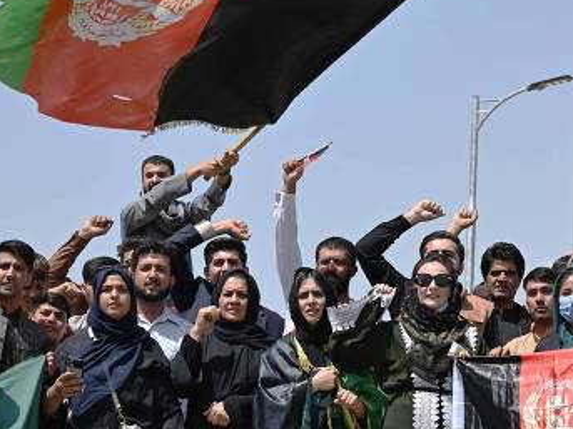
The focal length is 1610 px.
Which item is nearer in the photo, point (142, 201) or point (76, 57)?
point (76, 57)

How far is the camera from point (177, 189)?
10.1m

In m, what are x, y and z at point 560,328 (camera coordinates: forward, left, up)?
(8.67, -1.48, -0.61)

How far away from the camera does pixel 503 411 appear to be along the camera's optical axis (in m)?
8.52

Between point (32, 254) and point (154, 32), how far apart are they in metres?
2.00

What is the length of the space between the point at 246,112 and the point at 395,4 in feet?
2.96

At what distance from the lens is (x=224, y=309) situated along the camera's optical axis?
9218 mm

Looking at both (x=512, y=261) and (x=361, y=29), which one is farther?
(x=512, y=261)

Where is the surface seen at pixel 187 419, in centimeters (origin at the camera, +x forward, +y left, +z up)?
(894, 55, -114)

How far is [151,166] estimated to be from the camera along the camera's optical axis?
34.8ft

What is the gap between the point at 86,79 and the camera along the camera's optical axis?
298 inches

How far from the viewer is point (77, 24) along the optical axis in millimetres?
7566

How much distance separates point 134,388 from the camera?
868 centimetres

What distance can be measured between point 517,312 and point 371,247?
40.6 inches

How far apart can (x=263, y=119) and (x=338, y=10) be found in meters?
0.64

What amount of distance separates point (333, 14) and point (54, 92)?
1416 millimetres

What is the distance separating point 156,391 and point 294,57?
81.6 inches

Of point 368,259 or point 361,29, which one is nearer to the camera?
point 361,29

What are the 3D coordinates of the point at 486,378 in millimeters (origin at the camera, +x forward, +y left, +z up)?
(8611, -1077, -879)

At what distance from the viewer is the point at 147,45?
25.0 ft

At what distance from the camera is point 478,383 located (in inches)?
339
